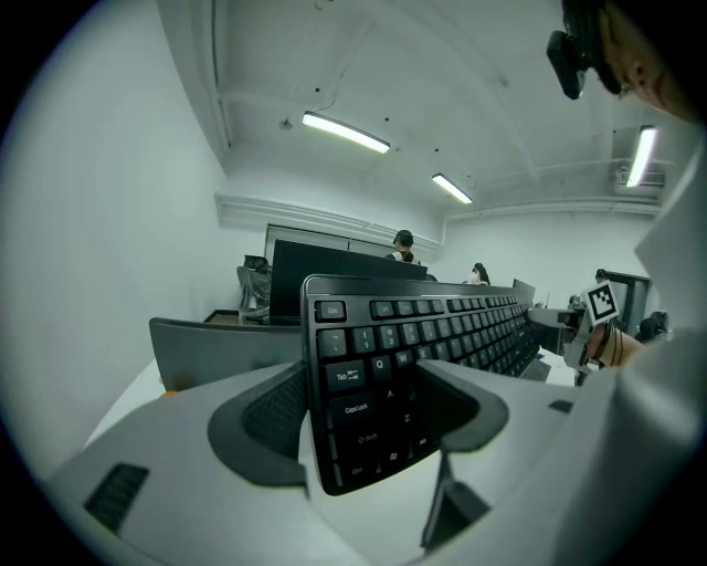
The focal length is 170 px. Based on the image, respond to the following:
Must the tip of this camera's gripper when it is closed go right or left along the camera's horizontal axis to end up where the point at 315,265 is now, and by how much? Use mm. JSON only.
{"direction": "left", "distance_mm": 128}

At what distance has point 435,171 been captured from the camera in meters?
2.875

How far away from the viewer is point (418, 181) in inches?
127.49

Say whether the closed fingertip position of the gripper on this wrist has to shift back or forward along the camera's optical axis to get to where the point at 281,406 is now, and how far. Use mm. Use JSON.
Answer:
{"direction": "back", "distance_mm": 38}

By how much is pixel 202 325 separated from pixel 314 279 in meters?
0.369

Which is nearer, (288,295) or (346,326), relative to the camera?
(346,326)

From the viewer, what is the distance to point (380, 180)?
327.3 cm

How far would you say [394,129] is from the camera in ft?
6.763

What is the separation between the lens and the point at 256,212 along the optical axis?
8.369 feet

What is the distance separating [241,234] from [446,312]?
3.405 m

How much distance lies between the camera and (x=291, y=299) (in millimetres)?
478

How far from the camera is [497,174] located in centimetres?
241.3

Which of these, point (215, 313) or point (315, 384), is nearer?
point (315, 384)

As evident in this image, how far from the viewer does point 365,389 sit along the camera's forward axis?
0.305 ft

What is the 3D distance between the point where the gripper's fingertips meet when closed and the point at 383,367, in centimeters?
1.5

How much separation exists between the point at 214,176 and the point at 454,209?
5.266 metres

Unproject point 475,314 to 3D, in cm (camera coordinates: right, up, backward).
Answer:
(11.2, -3.1, -13.5)

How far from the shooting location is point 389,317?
4.40 inches

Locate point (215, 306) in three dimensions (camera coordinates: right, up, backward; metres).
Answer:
(-2.559, -0.462, -2.512)

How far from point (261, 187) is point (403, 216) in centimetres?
303.7

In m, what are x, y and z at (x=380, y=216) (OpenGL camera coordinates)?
(0.535, 1.420, -3.452)

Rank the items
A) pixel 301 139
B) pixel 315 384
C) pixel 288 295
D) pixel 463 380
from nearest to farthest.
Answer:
pixel 463 380, pixel 315 384, pixel 288 295, pixel 301 139

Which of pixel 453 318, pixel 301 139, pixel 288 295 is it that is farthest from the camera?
pixel 301 139

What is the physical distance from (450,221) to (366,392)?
16.974ft

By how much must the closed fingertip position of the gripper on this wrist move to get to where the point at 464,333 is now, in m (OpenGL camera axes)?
(0.086, 0.009, -0.016)

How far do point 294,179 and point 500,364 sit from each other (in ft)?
11.232

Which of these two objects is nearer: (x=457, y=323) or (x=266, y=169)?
(x=457, y=323)
